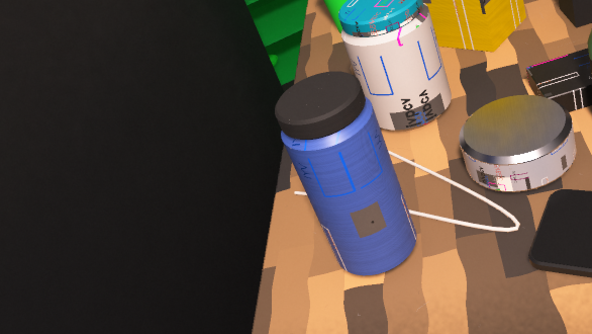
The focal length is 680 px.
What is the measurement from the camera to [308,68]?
0.772 m

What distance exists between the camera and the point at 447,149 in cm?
56.6

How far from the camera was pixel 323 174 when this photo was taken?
0.426 meters

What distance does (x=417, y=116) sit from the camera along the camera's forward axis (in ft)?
1.938

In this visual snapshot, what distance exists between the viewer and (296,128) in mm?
411

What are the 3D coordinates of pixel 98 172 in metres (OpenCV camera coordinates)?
(-0.246, 0.007, 0.870)

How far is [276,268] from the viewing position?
527mm

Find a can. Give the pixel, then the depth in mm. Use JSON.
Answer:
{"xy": [518, 143], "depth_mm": 483}

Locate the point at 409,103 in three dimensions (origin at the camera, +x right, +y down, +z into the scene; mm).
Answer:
(99, -55, 583)

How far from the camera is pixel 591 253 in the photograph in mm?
417

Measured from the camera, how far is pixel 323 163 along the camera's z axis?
42.0 cm
